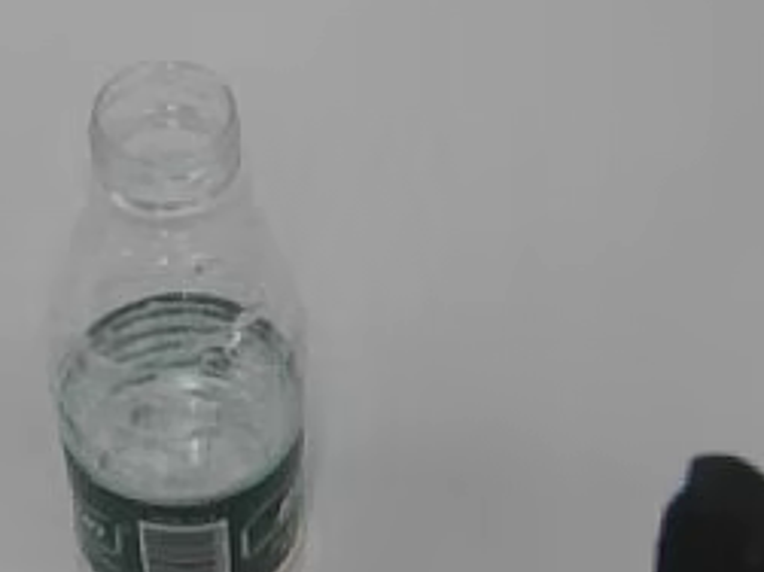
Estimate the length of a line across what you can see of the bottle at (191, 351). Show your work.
Actual size ≈ 5.5 cm
Edges: (53, 351), (299, 351)
Size in the image = 299 - 53 = 246 px
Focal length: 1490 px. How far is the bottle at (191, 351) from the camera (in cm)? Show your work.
Depth = focal length * actual size / size in the image = 1490 * 5.5 / 246 = 33.3 cm
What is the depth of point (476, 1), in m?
0.573
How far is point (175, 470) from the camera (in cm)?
33.1
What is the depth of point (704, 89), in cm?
54.1
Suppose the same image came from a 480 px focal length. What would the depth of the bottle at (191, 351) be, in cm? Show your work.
Depth = focal length * actual size / size in the image = 480 * 5.5 / 246 = 10.7 cm
